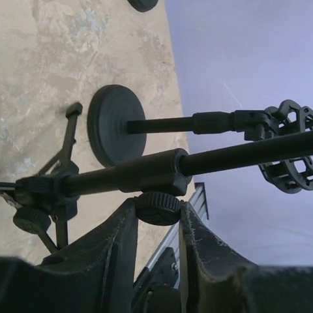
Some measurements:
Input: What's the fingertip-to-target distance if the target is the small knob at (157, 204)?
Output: approx 0.024 metres
